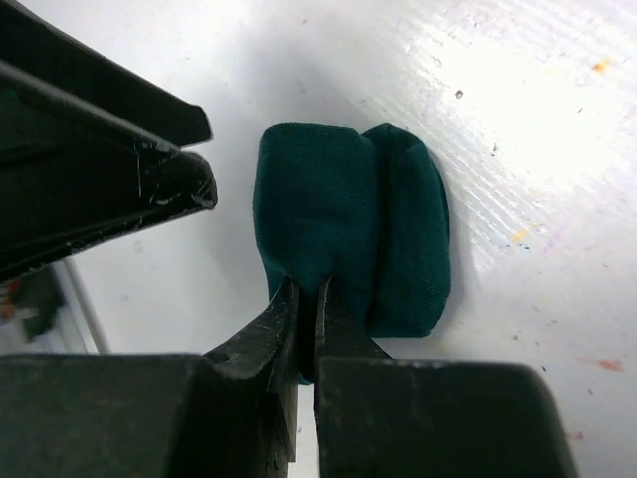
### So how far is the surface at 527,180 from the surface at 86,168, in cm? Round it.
About 13 cm

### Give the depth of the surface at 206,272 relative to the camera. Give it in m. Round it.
About 0.23 m

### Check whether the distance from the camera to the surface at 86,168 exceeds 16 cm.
No

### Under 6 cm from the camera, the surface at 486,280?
No

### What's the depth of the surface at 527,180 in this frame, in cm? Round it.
About 13 cm

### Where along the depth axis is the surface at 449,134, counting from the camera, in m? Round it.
About 0.15 m

